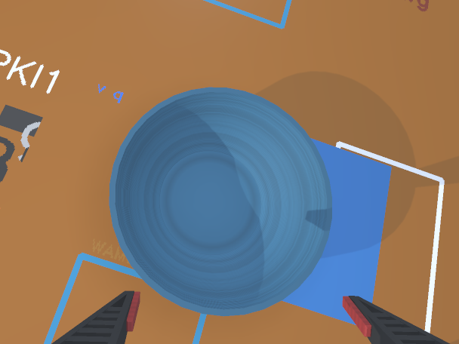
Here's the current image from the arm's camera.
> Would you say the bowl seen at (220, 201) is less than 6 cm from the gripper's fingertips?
No
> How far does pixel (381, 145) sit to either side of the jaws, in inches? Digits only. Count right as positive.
4.5
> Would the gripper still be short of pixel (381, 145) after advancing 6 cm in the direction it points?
Yes
